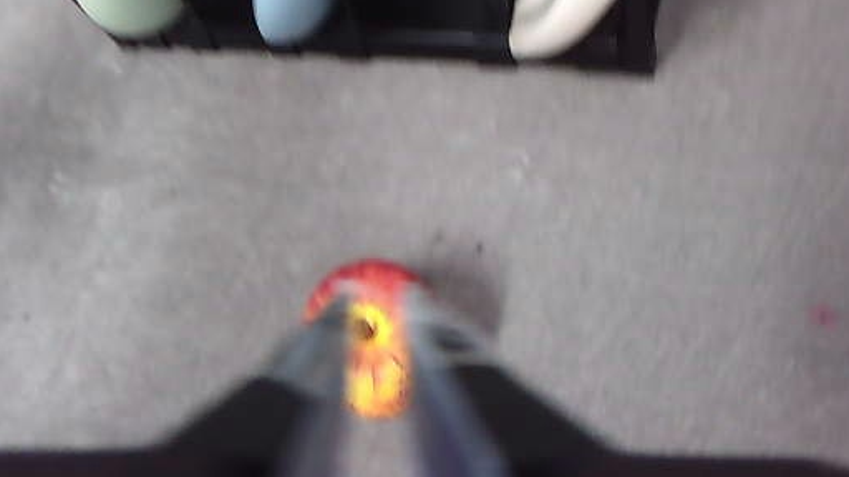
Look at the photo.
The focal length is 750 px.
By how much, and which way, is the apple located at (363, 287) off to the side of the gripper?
Roughly 0.7cm left for the apple located at (363, 287).
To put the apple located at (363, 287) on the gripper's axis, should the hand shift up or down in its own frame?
Move the gripper down.
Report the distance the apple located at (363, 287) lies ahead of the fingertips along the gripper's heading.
18.3cm along the approach axis.
